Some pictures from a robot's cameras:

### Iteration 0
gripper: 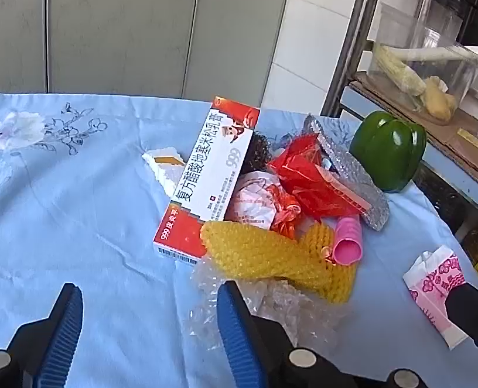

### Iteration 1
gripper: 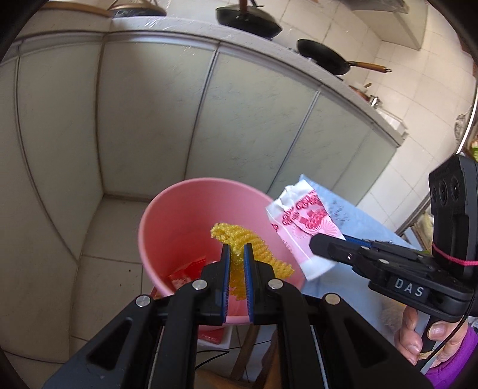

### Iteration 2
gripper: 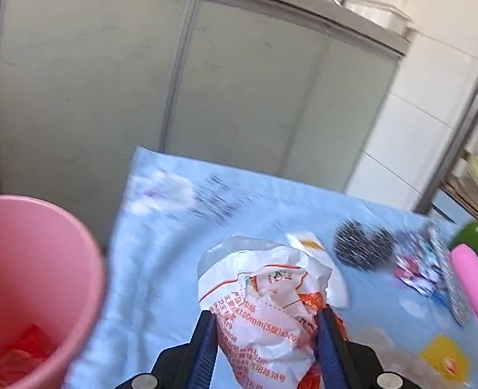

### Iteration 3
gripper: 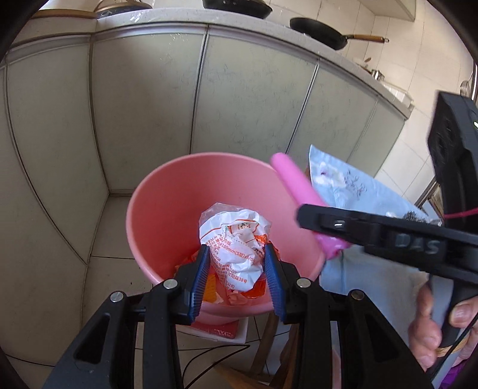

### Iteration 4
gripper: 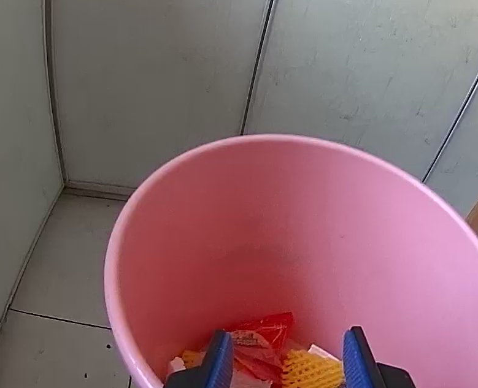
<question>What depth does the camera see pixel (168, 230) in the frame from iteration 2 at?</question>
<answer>31.5 cm</answer>
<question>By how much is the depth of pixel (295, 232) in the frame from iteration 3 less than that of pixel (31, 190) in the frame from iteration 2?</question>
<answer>42.3 cm</answer>
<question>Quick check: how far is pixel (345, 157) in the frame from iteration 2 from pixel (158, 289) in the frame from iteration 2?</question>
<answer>105.5 cm</answer>
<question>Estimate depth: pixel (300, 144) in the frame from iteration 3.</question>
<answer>74.2 cm</answer>
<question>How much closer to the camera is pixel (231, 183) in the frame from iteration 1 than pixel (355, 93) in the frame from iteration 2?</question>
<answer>71.5 cm</answer>
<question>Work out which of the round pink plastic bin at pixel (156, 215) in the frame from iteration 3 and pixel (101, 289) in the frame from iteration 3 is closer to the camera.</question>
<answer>the round pink plastic bin at pixel (156, 215) in the frame from iteration 3</answer>
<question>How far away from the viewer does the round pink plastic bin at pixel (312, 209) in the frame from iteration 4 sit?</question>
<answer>29.3 cm</answer>
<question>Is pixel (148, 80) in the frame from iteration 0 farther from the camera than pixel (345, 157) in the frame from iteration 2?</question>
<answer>no</answer>
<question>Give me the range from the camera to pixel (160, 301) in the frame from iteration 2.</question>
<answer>25.0 cm</answer>
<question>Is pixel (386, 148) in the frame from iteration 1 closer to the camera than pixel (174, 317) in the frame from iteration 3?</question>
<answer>no</answer>
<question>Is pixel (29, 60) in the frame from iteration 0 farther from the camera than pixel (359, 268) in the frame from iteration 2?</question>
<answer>yes</answer>
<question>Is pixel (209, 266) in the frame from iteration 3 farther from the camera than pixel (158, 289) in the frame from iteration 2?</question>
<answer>no</answer>
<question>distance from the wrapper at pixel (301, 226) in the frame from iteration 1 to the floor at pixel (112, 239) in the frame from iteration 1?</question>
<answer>72.2 cm</answer>
